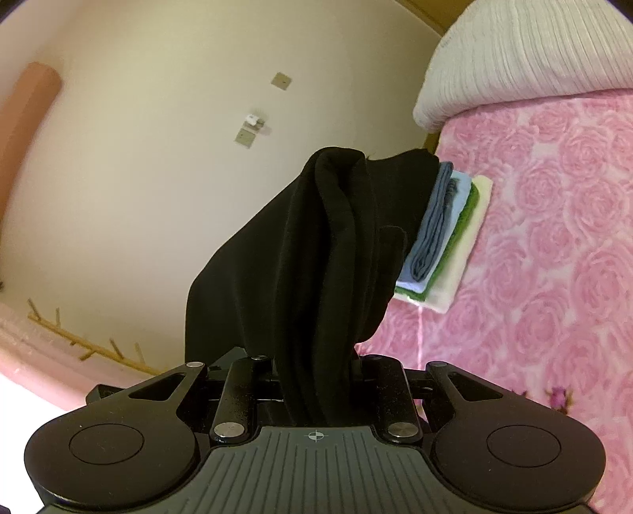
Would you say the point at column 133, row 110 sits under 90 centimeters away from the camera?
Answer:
no
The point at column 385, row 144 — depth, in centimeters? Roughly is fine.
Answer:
roughly 174 centimeters
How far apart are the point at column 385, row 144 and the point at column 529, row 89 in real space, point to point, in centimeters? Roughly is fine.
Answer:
roughly 142 centimeters
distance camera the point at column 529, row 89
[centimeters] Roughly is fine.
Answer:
roughly 40 centimeters
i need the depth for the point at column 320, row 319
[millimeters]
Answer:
roughly 85 millimeters
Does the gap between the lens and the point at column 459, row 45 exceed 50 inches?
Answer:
no
